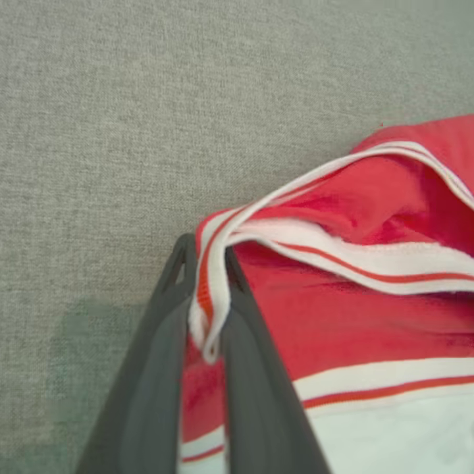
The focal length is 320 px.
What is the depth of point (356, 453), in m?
0.12
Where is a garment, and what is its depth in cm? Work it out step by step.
Position in the image: (426, 254)
Endpoints: (372, 135), (422, 399)
Size in the image = √((422 − 372)² + (399 − 135)²) = 269 px
Actual size ≈ 12.0 cm
Depth = focal length × actual size ÷ size in the image = 320 × 12.0 ÷ 269 = 14.3 cm
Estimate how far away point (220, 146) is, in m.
0.15
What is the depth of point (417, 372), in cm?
13.8
